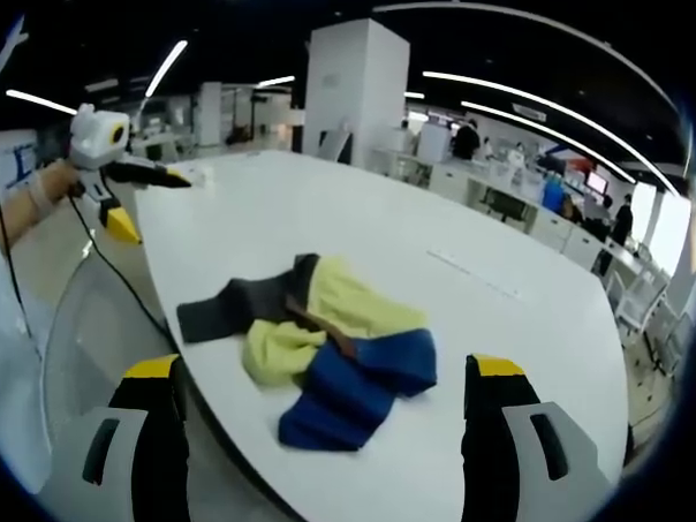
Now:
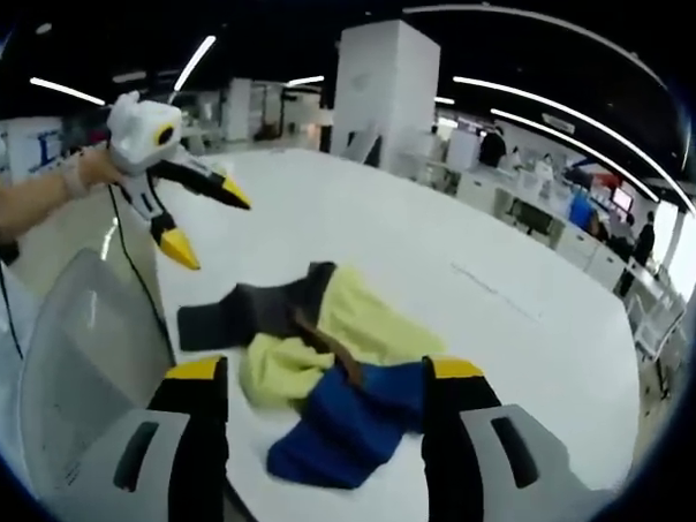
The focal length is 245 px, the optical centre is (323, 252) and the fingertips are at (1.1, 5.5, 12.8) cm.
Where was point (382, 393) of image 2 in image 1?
[373, 362]
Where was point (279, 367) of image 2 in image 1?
[278, 347]
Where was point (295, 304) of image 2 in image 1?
[286, 293]
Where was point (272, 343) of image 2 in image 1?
[270, 328]
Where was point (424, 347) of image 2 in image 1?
[406, 321]
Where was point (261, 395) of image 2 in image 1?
[265, 373]
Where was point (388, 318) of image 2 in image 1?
[371, 299]
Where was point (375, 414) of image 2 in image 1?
[369, 381]
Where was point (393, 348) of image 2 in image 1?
[378, 323]
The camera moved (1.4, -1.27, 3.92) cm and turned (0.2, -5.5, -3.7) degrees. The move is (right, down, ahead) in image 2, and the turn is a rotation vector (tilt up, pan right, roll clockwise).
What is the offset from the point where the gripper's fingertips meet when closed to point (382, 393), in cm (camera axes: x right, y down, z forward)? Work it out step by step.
Same point in image 1: (373, 362)
Lens distortion: too large to triangulate
Estimated depth ≈ 22.2 cm
Right of the camera ≈ 6.2 cm
Down from the camera ≈ 14.8 cm
Offset = (right, down, depth) - fingertips = (6.2, 14.8, 22.2) - (1.1, 5.5, 12.8) = (5.1, 9.3, 9.4) cm
Is that point where the fingertips would close? no
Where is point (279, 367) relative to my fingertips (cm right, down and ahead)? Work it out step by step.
Same point in image 1: (278, 347)
Lens distortion: too large to triangulate
Estimated depth ≈ 25.5 cm
Right of the camera ≈ -5.1 cm
Down from the camera ≈ 13.1 cm
Offset = (right, down, depth) - fingertips = (-5.1, 13.1, 25.5) - (1.1, 5.5, 12.8) = (-6.2, 7.6, 12.7) cm
Is that point where the fingertips would close? no
